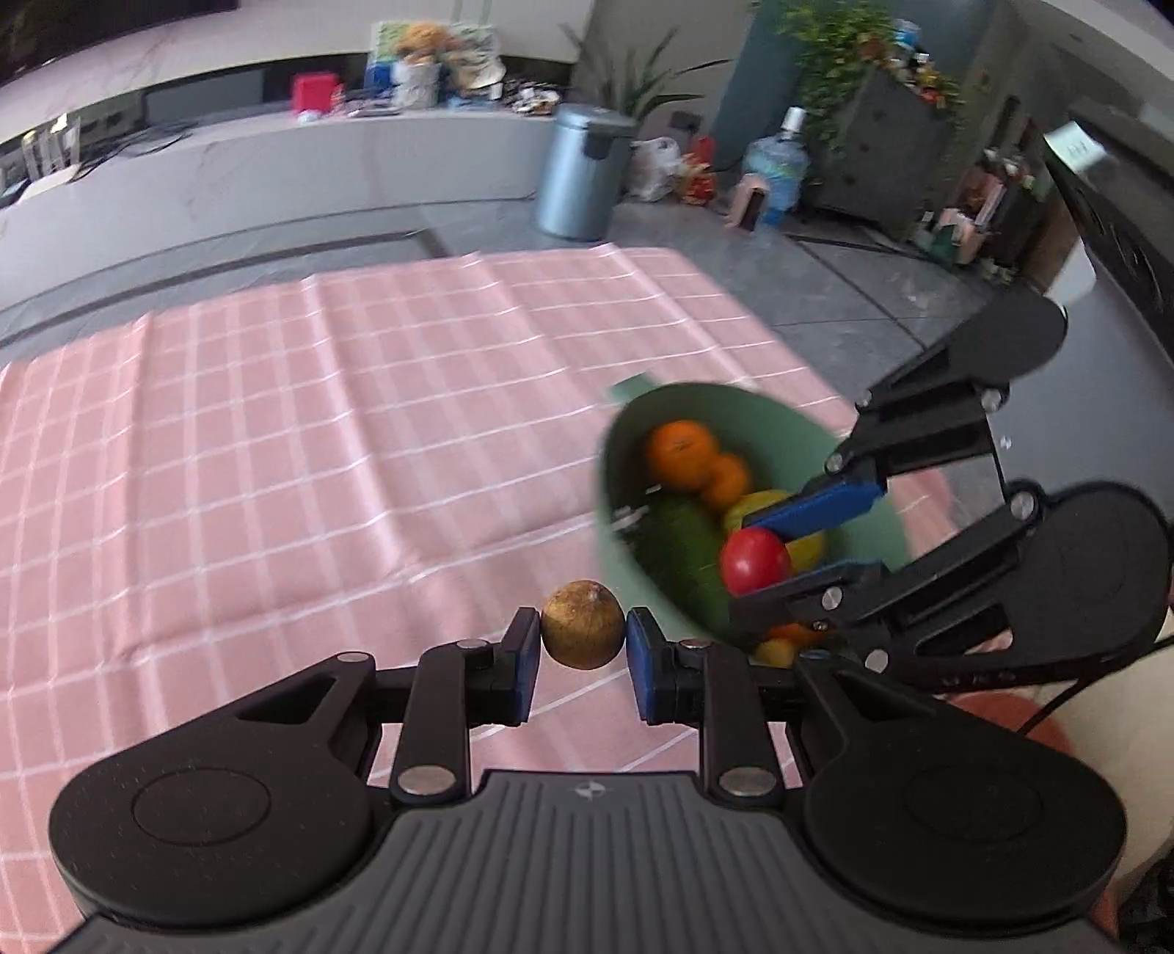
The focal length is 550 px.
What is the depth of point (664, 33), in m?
1.568
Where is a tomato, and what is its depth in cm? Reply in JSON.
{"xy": [756, 561], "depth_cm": 17.4}
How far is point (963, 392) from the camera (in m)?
0.136
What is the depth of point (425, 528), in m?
0.313
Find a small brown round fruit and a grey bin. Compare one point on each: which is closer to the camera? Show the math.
Small brown round fruit: at (582, 624), depth ≈ 14.5 cm
Grey bin: at (579, 172), depth ≈ 137.4 cm
Comparison: 14.5 < 137.4
Closer: small brown round fruit
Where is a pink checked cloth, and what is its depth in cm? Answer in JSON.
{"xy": [308, 439], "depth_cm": 33.3}
